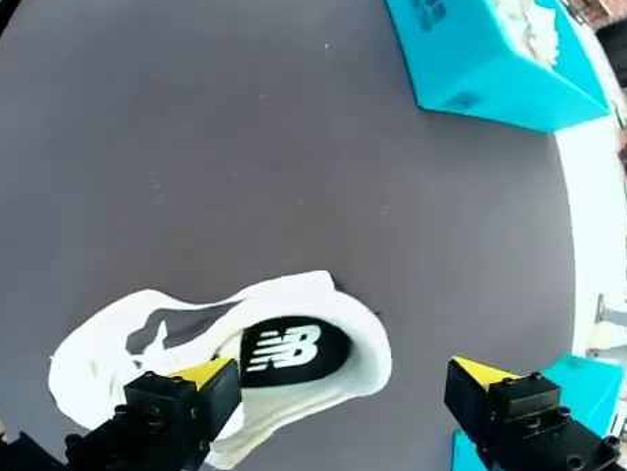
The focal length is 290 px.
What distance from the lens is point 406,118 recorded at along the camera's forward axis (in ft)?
0.942

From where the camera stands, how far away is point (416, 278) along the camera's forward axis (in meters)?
0.278

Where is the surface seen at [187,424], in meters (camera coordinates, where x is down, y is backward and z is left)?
(0.052, -0.063, 0.037)

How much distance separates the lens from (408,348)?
27.2 centimetres

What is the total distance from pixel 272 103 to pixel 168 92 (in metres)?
0.106

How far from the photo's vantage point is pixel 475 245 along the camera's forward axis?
299mm

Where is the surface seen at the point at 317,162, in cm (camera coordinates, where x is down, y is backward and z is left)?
(-6.7, -26.1, -0.3)

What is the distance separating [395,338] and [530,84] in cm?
30.3

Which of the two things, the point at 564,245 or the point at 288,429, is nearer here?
the point at 288,429

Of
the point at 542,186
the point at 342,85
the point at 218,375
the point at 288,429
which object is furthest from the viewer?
the point at 542,186

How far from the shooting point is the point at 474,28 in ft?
0.598

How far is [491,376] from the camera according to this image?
0.071m

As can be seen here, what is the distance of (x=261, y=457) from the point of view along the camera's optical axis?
22.9cm

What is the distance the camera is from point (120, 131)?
8.59 inches

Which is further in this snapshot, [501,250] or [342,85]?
[501,250]

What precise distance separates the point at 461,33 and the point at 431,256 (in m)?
0.234

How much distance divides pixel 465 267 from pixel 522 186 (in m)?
0.168
